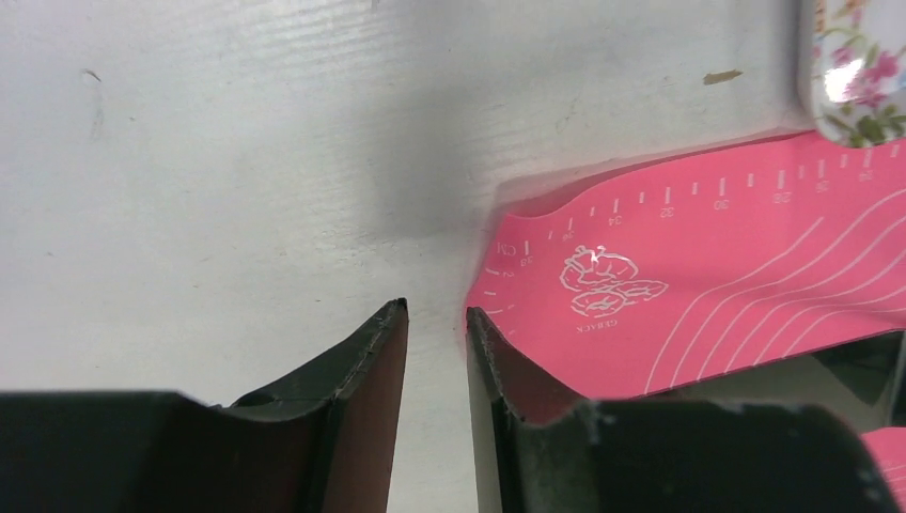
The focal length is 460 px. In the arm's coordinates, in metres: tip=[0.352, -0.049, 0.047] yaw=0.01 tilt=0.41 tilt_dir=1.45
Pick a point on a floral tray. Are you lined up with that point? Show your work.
Floral tray: pixel (854, 29)
Going straight down, the gripper lands at: (433, 264)
Offset right in the image ~ 0.131 m
Offset up in the image ~ 0.083 m
Image right, in the arm's axes = (cos(yaw), sin(yaw)) = (cos(0.01), sin(0.01)) = (1.000, 0.010)
Image up, in the arm's axes = (-sin(yaw), cos(yaw)) = (-0.010, 1.000)
Move = offset right * image right + offset up * image up = 0.131 * (1.000, 0.010) + 0.083 * (-0.010, 1.000) = (0.130, 0.084) m
Target = tip + move = (0.352, -0.049) + (0.130, 0.084) = (0.482, 0.035) m
Distance to move = sqrt(0.130**2 + 0.084**2) = 0.155 m
Lined up (within 0.02 m)? 0.155 >= 0.02, so no
